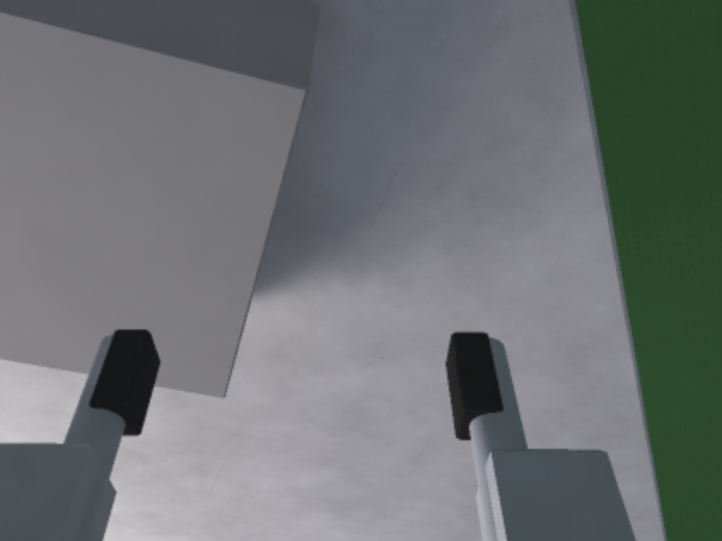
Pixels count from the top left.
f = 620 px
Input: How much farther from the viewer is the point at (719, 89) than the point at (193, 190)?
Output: That's about 0.722 metres.
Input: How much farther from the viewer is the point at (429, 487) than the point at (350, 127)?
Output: That's about 0.199 metres.
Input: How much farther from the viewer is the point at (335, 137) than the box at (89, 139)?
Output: That's about 0.059 metres.
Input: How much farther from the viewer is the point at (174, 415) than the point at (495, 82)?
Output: That's about 0.151 metres.
